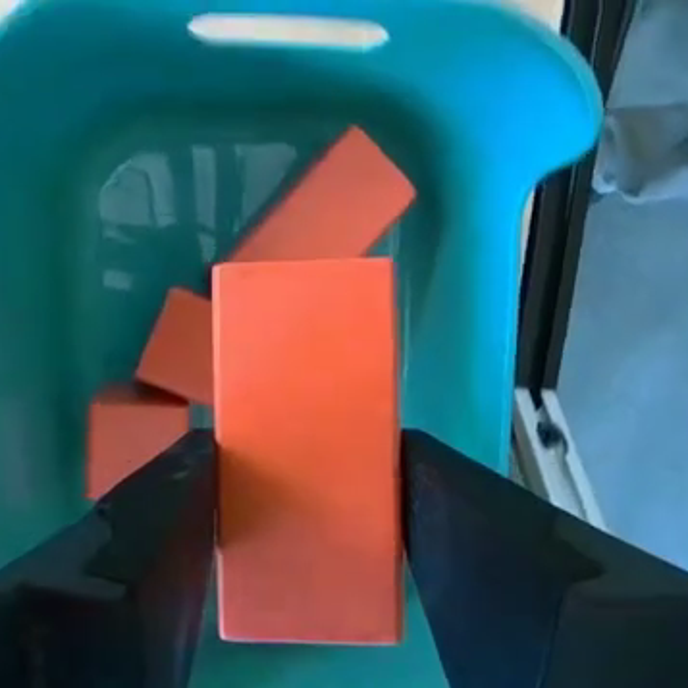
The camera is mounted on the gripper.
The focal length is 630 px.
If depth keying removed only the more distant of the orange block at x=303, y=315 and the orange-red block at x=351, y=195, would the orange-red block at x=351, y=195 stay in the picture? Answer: No.
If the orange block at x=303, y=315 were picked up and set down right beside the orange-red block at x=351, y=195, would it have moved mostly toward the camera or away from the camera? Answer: Away from the camera.
